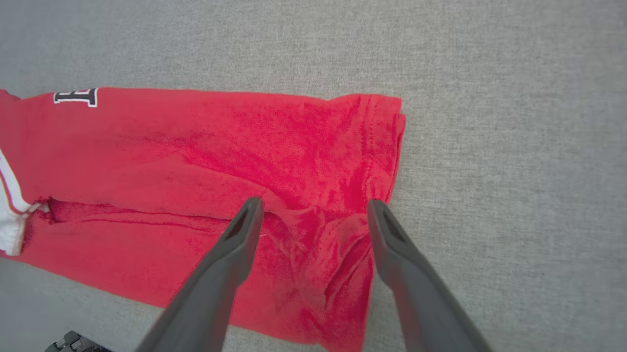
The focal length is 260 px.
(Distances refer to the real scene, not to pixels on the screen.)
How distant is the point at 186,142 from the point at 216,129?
2.7cm

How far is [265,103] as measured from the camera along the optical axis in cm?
15.9

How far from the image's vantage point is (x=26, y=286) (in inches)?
9.11

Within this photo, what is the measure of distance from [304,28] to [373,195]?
0.413 ft

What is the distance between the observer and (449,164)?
5.55 inches

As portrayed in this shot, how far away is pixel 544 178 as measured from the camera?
0.424ft

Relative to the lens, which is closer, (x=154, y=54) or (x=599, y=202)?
(x=599, y=202)

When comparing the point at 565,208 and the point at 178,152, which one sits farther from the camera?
the point at 178,152

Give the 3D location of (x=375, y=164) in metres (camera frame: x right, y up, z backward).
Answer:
(0.033, 0.006, -0.142)

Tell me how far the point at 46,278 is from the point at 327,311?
0.878ft

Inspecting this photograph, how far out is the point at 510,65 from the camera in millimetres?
144

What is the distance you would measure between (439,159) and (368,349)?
0.354ft

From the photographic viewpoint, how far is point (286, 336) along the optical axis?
0.477ft

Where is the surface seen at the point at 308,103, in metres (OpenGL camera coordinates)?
(-0.003, 0.042, -0.153)

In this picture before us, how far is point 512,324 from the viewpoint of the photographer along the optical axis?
0.403 feet

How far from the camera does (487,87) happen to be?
144 mm

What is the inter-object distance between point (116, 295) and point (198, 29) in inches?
8.34

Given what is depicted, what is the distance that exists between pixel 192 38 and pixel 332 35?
11.6cm

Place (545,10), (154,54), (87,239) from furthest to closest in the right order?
(154,54) → (87,239) → (545,10)

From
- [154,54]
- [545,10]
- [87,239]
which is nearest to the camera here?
[545,10]

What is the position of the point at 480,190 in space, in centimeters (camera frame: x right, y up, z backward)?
(8.5, -0.7, -13.5)

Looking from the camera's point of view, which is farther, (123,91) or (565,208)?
(123,91)

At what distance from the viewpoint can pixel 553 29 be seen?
0.468 ft
